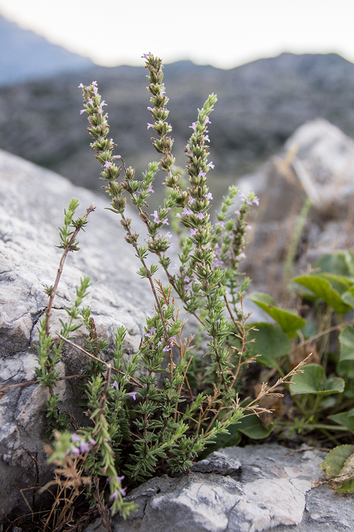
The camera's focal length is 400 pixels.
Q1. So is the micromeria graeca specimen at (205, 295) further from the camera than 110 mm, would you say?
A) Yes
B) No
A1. A)

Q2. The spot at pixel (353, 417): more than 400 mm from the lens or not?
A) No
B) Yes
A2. A)

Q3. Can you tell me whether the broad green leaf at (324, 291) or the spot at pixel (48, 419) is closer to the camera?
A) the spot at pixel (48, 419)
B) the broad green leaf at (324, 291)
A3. A)

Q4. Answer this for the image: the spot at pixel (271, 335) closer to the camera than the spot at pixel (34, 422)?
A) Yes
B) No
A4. B)

